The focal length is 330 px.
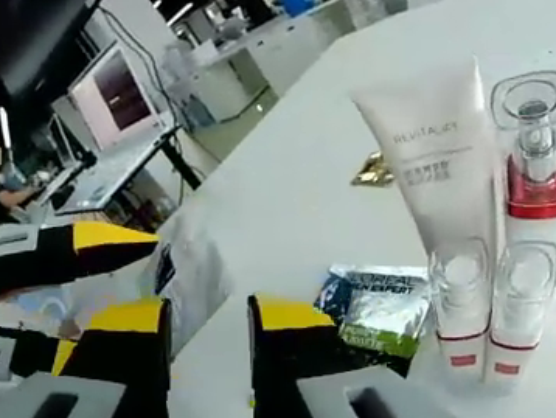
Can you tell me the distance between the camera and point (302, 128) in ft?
2.11

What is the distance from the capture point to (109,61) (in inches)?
25.17

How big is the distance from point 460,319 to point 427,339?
11.0 centimetres

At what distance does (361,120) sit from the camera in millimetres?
532

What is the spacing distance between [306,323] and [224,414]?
21.7 centimetres

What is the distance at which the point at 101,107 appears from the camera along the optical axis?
2.460ft

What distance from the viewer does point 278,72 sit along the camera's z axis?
2841 mm

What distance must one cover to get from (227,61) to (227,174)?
3317 millimetres

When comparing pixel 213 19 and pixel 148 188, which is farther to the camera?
pixel 213 19

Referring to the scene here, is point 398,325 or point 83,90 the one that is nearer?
point 398,325

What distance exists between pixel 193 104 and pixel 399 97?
4118 millimetres

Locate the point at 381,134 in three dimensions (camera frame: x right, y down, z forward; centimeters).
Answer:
(4.8, -3.2, 14.4)

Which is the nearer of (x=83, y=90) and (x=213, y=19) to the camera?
(x=83, y=90)

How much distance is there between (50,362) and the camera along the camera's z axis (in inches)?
4.20

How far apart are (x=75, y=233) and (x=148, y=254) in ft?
0.14

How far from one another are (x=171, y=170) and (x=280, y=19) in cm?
205.3

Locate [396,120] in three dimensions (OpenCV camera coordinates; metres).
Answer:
(0.054, -0.036, 0.136)

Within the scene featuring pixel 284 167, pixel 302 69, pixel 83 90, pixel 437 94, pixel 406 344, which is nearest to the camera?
pixel 437 94

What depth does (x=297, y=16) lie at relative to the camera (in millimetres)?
2440

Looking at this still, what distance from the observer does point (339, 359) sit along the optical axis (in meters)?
0.08

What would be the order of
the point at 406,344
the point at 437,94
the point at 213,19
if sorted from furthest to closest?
the point at 213,19
the point at 406,344
the point at 437,94

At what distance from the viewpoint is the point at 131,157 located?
2.215 ft

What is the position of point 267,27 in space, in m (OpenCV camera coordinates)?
(-0.042, -1.889, 3.089)
